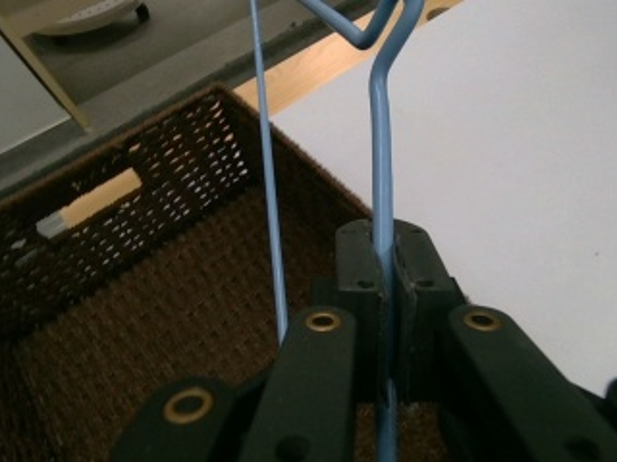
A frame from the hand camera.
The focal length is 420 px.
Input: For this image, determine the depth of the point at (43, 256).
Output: Approximately 336 mm
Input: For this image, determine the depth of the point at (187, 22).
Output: Approximately 1651 mm
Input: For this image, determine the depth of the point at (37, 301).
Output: Approximately 358 mm
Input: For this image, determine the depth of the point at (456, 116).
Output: Approximately 442 mm
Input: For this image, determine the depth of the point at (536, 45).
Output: Approximately 487 mm
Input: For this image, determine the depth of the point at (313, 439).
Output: Approximately 49 mm
